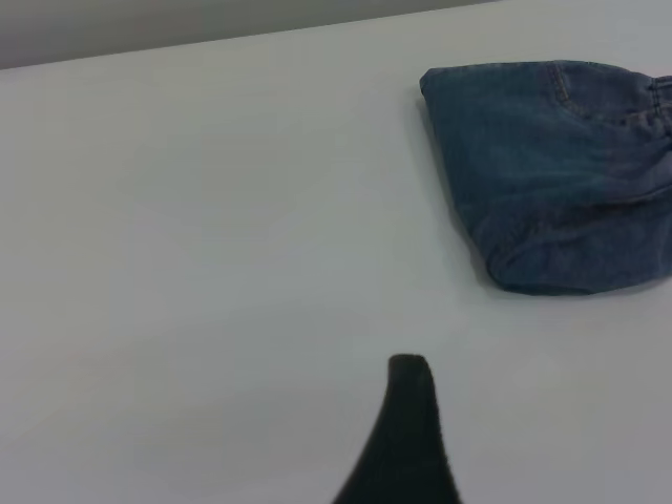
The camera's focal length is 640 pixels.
Using depth, how far is the pale table at (x=210, y=231) from the spot at pixel (x=395, y=171)? Use centimetres. Answer in a sentence.
Answer:
It comes to 17.7 centimetres.
Using depth, how far is the spot at pixel (x=316, y=256) from the spot at pixel (x=460, y=333)? Use centimetres. Answer in a sentence.
Answer:
It comes to 13.3 centimetres.
Using depth, how far is the spot at pixel (x=87, y=456) from the spot at pixel (x=47, y=416)? Use centimetres. Answer in a sentence.
Answer:
It comes to 4.4 centimetres.
Using depth, how far is the spot at pixel (x=120, y=354) from the spot at pixel (x=311, y=311)? Use centimetres. Answer in a sentence.
Answer:
It comes to 14.5 centimetres.
what's the gap in depth from the spot at pixel (x=87, y=456) to the spot at pixel (x=311, y=311)
Use centimetres. Answer in a sentence.
Answer:
The spot at pixel (x=311, y=311) sits 7.0 centimetres further back.
When you look at this photo, can you tell me which of the two, the spot at pixel (x=47, y=416) or the spot at pixel (x=316, y=256), is positioned farther away from the camera that took it? Answer in a sentence.
Answer:
The spot at pixel (x=316, y=256), it's more distant.
What's the depth to the pale table at (x=210, y=231)? Use centimetres. Tell me briefly.
Answer:
Approximately 54.7 centimetres.
Depth estimate for the spot at pixel (x=460, y=333), please. Use centimetres. Tell me briefly.
Answer:
Somewhere near 49.4 centimetres.
